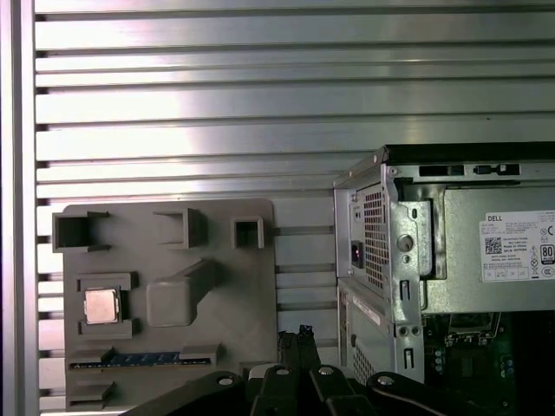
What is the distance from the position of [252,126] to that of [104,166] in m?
0.165

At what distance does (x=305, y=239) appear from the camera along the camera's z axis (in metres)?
0.366

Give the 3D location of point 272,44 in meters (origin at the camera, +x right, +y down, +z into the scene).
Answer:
(-0.004, -0.185, 0.373)

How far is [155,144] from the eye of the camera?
36.7cm

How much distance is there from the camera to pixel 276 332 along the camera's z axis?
14.05 inches

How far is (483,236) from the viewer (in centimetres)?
20.9

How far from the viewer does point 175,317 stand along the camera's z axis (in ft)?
0.710

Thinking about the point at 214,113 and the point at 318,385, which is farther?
the point at 214,113

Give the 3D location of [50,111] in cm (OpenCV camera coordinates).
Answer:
(-24.4, -11.1, 36.8)

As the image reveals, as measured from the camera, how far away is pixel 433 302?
20.7cm

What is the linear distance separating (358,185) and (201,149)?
171mm

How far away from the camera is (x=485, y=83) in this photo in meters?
0.374

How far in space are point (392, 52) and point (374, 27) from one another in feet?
0.112

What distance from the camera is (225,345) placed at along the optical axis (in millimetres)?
355

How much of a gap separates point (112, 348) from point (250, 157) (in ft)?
0.802

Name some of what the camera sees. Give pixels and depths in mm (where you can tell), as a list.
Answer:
- tray (225, 295): 357 mm
- case (381, 261)
- memory stick (129, 358): 340 mm

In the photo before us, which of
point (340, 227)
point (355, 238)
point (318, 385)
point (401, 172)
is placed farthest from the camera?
point (340, 227)

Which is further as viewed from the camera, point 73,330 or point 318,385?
point 73,330
